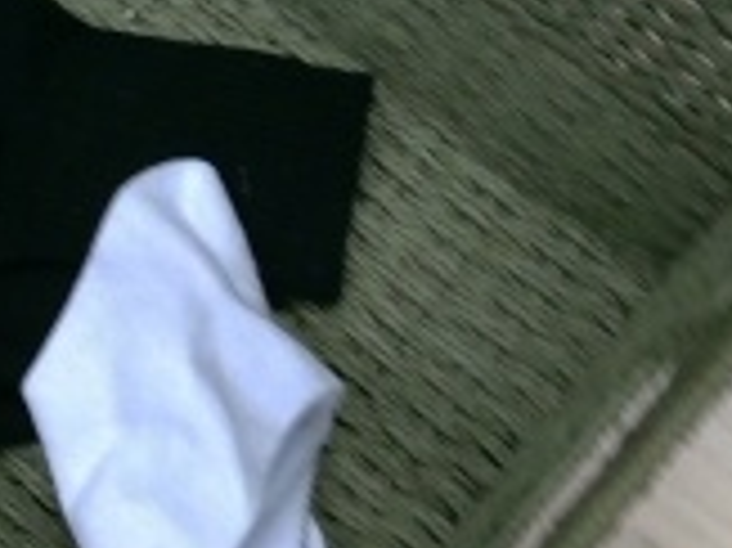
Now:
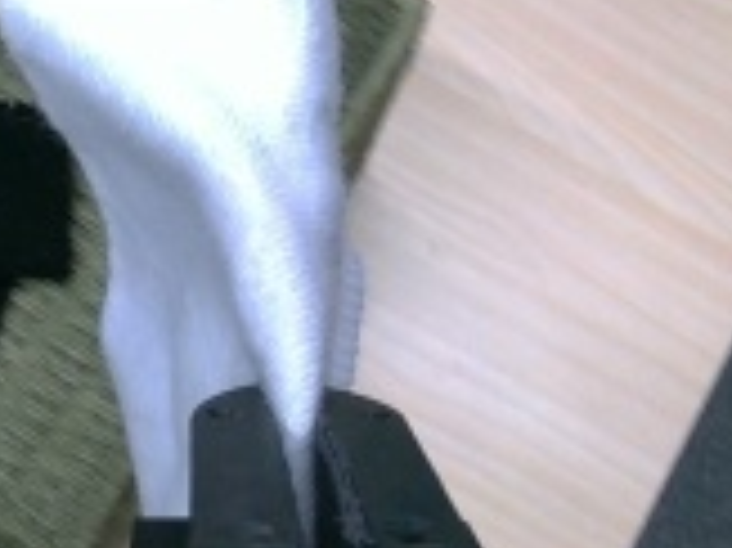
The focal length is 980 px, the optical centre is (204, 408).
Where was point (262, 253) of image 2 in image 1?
out of view
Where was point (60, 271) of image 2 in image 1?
[327, 294]
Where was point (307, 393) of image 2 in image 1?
out of view
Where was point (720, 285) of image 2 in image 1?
out of view
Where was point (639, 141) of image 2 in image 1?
out of view
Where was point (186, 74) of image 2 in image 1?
out of view
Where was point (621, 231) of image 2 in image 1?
out of view
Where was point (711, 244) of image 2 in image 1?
out of view
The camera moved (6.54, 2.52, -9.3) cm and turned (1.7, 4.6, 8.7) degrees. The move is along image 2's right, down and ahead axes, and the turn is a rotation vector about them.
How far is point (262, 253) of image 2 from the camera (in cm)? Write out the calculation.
Match in image 1: out of view, so can't triangulate
Depth by eye ~ 10.9 cm
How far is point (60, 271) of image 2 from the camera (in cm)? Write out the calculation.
Match in image 1: (327, 294)
Lens distortion: small
With the camera's turn undone = (327, 294) rotated by (-1.7, -4.6, -8.7) degrees = (231, 313)
Disparity in x = 231 - 60 = 171 px
Pixels from centre = 231 - 204 = 27 px
Depth = (focal length * move right - pixels from centre * move ahead) / disparity = (980 * 6.54 - 27 * (-9.3)) / 171 = (6409.2 - (-251.1)) / 171 = 6660.3 / 171 = 38.9 cm
